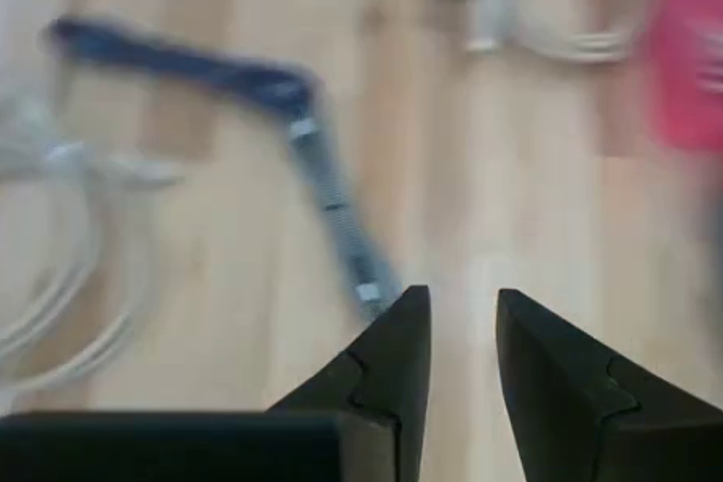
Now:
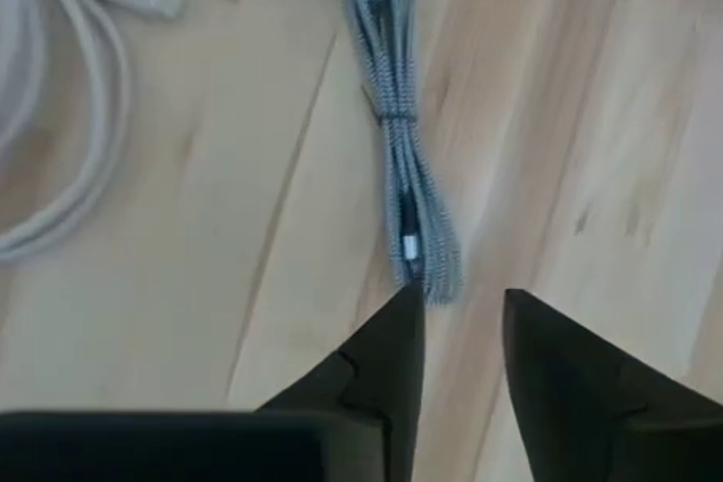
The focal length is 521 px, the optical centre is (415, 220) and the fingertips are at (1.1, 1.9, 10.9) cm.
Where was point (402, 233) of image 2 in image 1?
[362, 281]
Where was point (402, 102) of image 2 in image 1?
[338, 197]
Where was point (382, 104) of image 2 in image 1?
[325, 202]
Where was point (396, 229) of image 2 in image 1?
[356, 280]
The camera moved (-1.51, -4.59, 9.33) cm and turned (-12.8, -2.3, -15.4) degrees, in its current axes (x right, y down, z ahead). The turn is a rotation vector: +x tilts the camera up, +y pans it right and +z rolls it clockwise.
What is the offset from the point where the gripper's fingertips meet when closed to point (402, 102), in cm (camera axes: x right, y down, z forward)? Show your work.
In image 1: (338, 197)
Lens distortion: small
Without the rotation = (338, 197) rotated by (12.8, 2.3, 15.4) degrees = (382, 61)
Shift in y = 61 − 102 = -41 px
Pixels from centre = 61 − 220 = -159 px
Depth = (focal length × move down − pixels from centre × move ahead) / shift = (521 × (-4.59) − (-159) × 9.33) / (-41) = (-2391.39 − (-1483.47)) / (-41) = -907.92 / (-41) = 22.1 cm
Right of the camera = (x − centre x) × depth / focal length = (402 − 415) × 22.1 / 521 = -0.6 cm
Down from the camera = (y − centre y) × depth / focal length = (102 − 220) × 22.1 / 521 = -5.0 cm
Offset = (right, down, depth) − fingertips = (-0.6, -5.0, 22.1) − (1.1, 1.9, 10.9) = (-1.7, -6.9, 11.2) cm
Would the fingertips close on that exact spot? no
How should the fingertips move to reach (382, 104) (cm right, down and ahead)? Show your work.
In image 1: (325, 202)
Lens distortion: small
Without the rotation = (325, 202) rotated by (12.8, 2.3, 15.4) degrees = (367, 63)
Shift in y = 63 − 104 = -41 px
Pixels from centre = 63 − 220 = -157 px
Depth = (focal length × move down − pixels from centre × move ahead) / shift = (521 × (-4.59) − (-157) × 9.33) / (-41) = (-2391.39 − (-1464.81)) / (-41) = -926.58 / (-41) = 22.6 cm
Right of the camera = (x − centre x) × depth / focal length = (382 − 415) × 22.6 / 521 = -1.4 cm
Down from the camera = (y − centre y) × depth / focal length = (104 − 220) × 22.6 / 521 = -5.0 cm
Offset = (right, down, depth) − fingertips = (-1.4, -5.0, 22.6) − (1.1, 1.9, 10.9) = (-2.5, -6.9, 11.7) cm
Would the fingertips close on that exact spot? no
